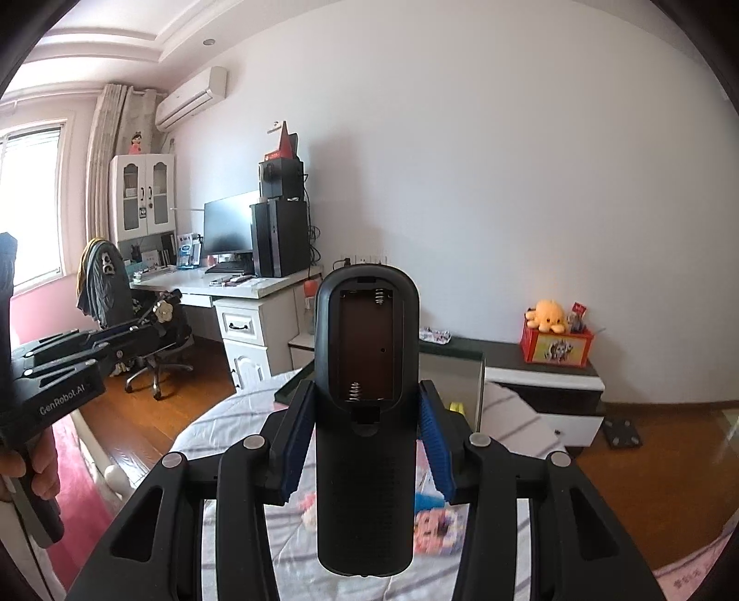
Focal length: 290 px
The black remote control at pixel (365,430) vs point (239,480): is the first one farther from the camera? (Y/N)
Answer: Y.
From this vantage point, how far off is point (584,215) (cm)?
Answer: 99.7cm.
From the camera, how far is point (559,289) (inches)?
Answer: 45.5in.
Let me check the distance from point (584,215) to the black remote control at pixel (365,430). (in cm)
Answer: 148.4cm.
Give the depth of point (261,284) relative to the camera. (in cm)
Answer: 117.5cm.
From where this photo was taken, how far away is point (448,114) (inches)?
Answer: 42.8in.
